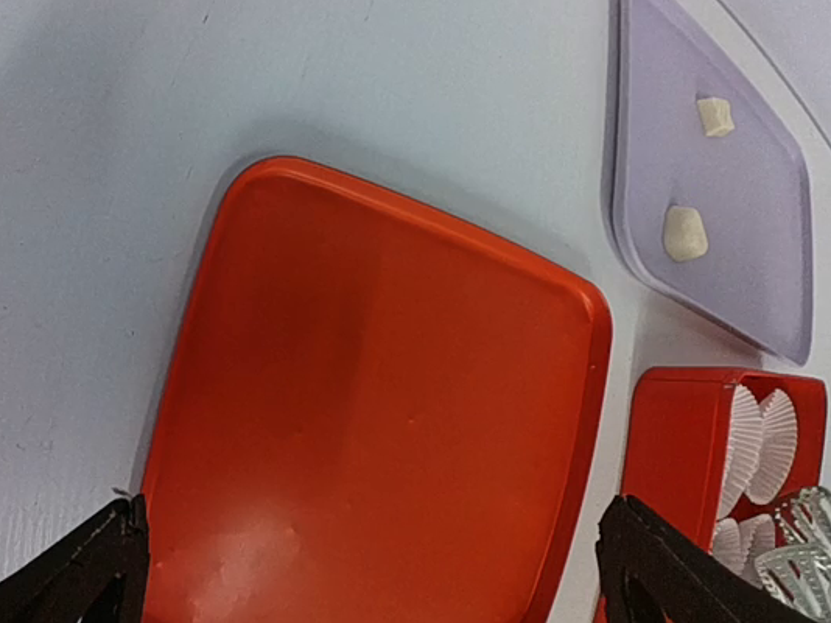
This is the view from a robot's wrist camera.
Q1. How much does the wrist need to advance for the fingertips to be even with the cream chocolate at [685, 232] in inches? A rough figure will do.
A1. 7 inches

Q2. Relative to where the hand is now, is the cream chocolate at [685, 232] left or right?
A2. right

